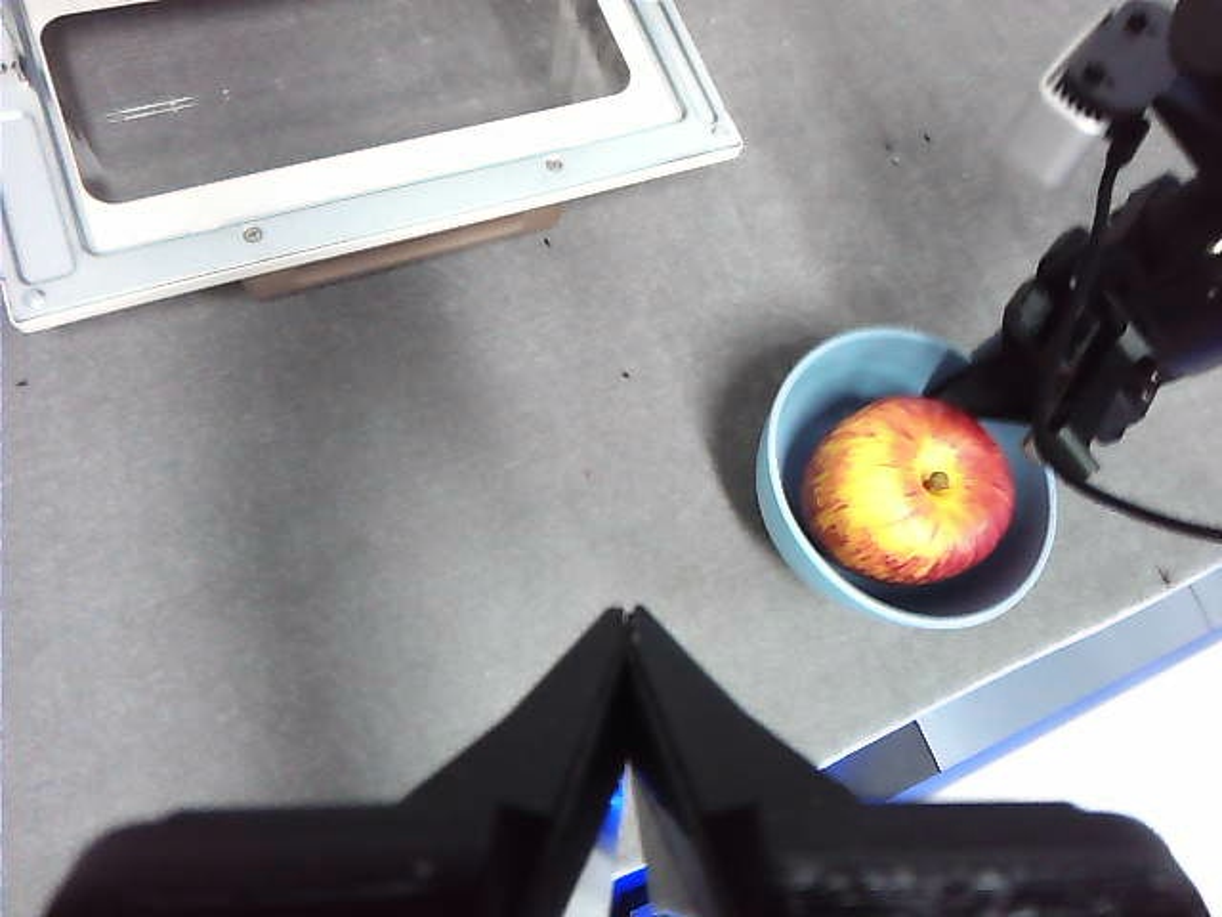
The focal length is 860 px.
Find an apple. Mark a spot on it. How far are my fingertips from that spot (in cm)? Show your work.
Where the fingertips would meet: pixel (625, 634), depth: about 13.3 cm
Apple: pixel (909, 482), depth: about 32.0 cm
Ahead = object depth - fingertip depth = 32.0 - 13.3 = 18.7 cm
Right of the fingertips: about 10.5 cm
Down from the fingertips: about -1.8 cm
Total distance = sqrt(ahead^2 + right^2 + down^2) = sqrt(18.7^2 + 10.5^2 + (-1.8)^2) = 21.5 cm
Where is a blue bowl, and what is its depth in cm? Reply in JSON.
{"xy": [860, 367], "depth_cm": 35.5}
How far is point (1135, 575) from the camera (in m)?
0.41
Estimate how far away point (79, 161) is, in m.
0.32
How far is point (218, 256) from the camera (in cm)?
31.7
